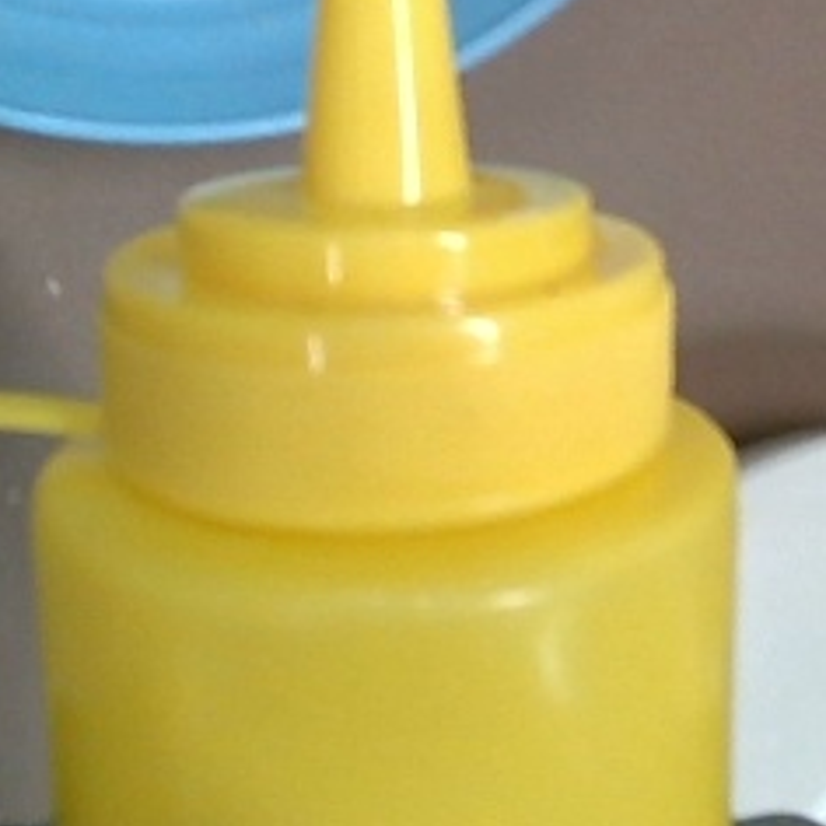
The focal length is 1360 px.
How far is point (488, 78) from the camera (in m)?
0.259
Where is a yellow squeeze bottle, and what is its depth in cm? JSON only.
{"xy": [386, 544], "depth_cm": 8.1}
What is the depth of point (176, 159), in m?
0.231
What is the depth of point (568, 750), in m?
0.082
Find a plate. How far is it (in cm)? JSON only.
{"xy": [138, 8], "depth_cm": 20.3}
